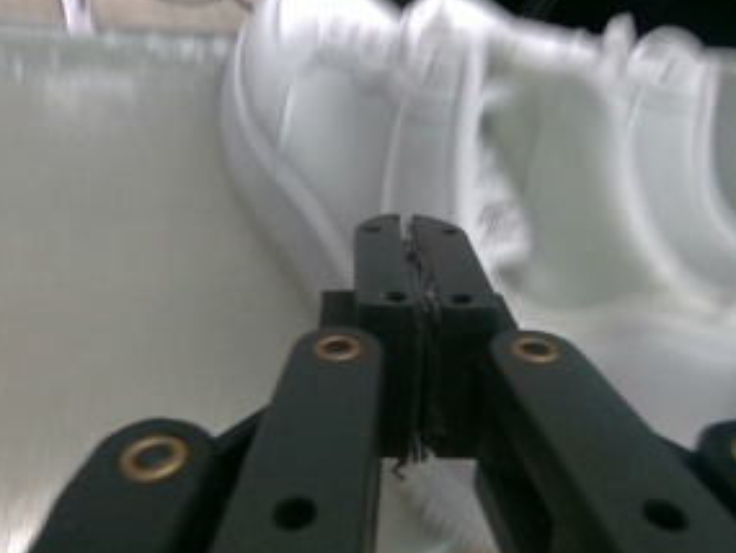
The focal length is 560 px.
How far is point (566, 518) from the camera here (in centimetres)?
5.7

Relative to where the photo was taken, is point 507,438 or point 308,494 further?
point 507,438

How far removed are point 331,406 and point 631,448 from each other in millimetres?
33

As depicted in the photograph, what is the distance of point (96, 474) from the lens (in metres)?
0.058

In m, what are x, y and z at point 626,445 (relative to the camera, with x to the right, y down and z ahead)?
(0.028, 0.018, 0.060)

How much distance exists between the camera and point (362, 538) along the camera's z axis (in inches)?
1.94

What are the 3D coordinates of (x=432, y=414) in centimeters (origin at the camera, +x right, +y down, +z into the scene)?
(1.0, 2.1, 8.6)

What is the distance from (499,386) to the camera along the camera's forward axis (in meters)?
0.073

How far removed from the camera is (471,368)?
0.278ft

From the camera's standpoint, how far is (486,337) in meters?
0.084

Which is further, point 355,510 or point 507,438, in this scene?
point 507,438

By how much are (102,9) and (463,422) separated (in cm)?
188.9

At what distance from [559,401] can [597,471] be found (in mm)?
11

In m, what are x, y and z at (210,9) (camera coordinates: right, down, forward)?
(-0.514, -0.873, 1.817)

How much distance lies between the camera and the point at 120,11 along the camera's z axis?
1.637m

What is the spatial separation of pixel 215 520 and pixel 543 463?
0.119ft

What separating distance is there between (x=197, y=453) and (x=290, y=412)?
1.1 centimetres

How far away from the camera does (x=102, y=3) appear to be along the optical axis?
1.624m

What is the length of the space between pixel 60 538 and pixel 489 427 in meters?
0.055

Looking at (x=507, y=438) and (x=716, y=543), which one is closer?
(x=716, y=543)

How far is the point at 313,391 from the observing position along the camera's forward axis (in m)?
0.068
